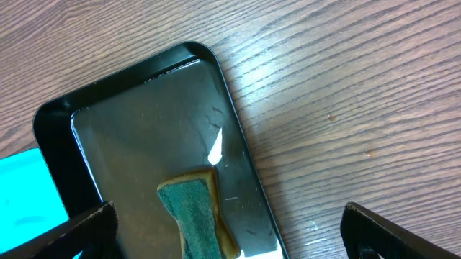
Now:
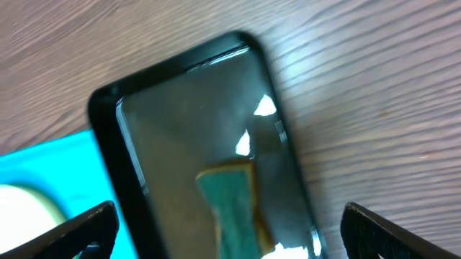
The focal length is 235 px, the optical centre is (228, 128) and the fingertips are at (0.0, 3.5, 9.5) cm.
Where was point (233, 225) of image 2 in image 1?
[196, 234]
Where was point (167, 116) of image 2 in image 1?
[125, 128]
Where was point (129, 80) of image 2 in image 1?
[82, 92]
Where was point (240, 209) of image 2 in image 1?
[201, 218]
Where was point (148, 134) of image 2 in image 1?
[106, 148]
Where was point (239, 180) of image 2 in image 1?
[199, 189]
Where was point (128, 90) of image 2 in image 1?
[82, 102]
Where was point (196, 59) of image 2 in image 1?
[152, 69]
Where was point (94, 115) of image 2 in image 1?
[41, 131]
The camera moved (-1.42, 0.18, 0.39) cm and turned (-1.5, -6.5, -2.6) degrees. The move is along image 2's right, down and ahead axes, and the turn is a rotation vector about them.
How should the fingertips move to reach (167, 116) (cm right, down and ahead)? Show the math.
In image 1: (125, 128)
Lens distortion: small, but there's too little parallax to triangulate reliably
Estimated depth ≈ 24.7 cm
Right of the camera = (x - centre x) * depth / focal length = (167 - 228) * 24.7 / 235 = -6.4 cm
Down from the camera = (y - centre y) * depth / focal length = (116 - 128) * 24.7 / 235 = -1.3 cm
Offset = (right, down, depth) - fingertips = (-6.4, -1.3, 24.7) - (0.0, 3.5, 9.5) = (-6.4, -4.8, 15.2) cm
Would the fingertips close on that exact spot? no
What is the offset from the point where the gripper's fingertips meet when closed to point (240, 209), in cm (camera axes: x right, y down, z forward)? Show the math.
In image 1: (201, 218)
Lens distortion: small
Without the rotation = (201, 218) rotated by (1.5, 6.5, 2.6) degrees = (224, 210)
Shift in x = 224 - 240 = -16 px
Pixels from centre = 224 - 228 = -4 px
Depth = (focal length * move right - pixels from centre * move ahead) / shift = (235 * (-1.42) - (-4) * 0.39) / (-16) = (-333.7 - (-1.56)) / (-16) = -332.14 / (-16) = 20.8 cm
Right of the camera = (x - centre x) * depth / focal length = (240 - 228) * 20.8 / 235 = 1.1 cm
Down from the camera = (y - centre y) * depth / focal length = (209 - 128) * 20.8 / 235 = 7.2 cm
Offset = (right, down, depth) - fingertips = (1.1, 7.2, 20.8) - (0.0, 3.5, 9.5) = (1.1, 3.7, 11.3) cm
Would the fingertips close on that exact spot? no
